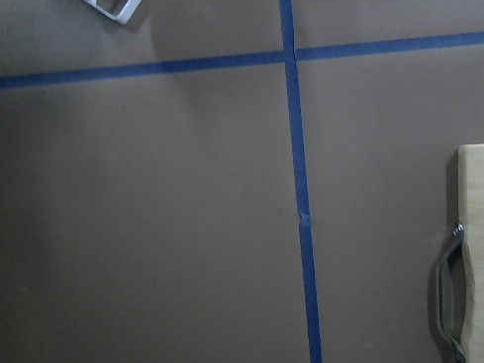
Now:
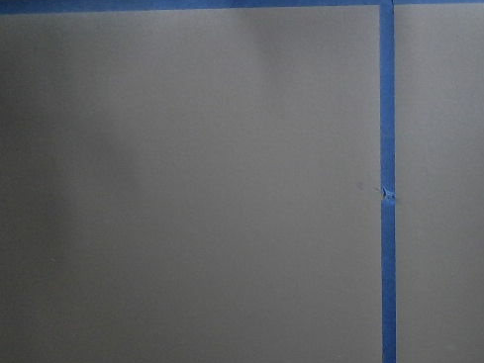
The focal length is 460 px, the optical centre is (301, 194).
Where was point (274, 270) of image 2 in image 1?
[213, 288]
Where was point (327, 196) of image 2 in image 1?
[253, 222]
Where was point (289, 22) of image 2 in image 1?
[211, 81]
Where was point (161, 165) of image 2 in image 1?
[114, 206]
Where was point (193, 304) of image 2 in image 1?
[147, 321]
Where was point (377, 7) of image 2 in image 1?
[283, 64]
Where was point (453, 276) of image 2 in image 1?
[365, 284]
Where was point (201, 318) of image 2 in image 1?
[155, 333]
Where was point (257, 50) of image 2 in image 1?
[187, 106]
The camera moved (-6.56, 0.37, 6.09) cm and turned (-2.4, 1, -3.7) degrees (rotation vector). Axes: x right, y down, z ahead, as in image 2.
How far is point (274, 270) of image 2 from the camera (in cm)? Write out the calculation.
In image 1: (213, 288)
Lens distortion: small
With the camera's turn undone = (213, 288) rotated by (2.4, -1, 3.7) degrees = (200, 262)
Parallax in x = 200 - 274 = -74 px
Pixels from centre = 200 - 301 = -101 px
Depth = (focal length * move right - pixels from centre * move ahead) / parallax = (460 * (-6.56) - (-101) * 6.09) / (-74) = (-3017.6 - (-615.09)) / (-74) = -2402.51 / (-74) = 32.5 cm
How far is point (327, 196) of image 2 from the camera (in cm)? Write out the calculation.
In image 1: (253, 222)
Lens distortion: small
With the camera's turn undone = (253, 222) rotated by (2.4, -1, 3.7) degrees = (244, 199)
Parallax in x = 244 - 327 = -83 px
Pixels from centre = 244 - 301 = -57 px
Depth = (focal length * move right - pixels from centre * move ahead) / parallax = (460 * (-6.56) - (-57) * 6.09) / (-83) = (-3017.6 - (-347.13)) / (-83) = -2670.47 / (-83) = 32.2 cm
